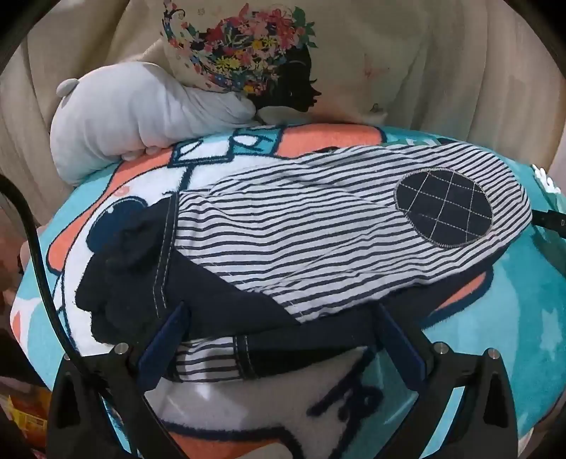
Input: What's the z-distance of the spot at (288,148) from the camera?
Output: 0.229 meters
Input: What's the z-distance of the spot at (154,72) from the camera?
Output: 0.203 meters
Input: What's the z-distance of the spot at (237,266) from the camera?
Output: 0.126 meters
